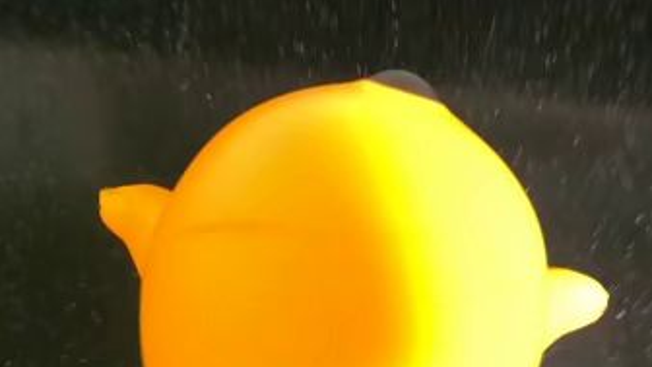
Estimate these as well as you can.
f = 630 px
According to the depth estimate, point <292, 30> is 24.0cm from the camera.
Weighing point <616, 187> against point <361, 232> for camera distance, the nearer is point <361, 232>.
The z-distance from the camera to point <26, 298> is 20.5cm.
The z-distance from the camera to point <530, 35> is 24.1cm.
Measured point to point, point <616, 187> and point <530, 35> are 6.4cm apart.
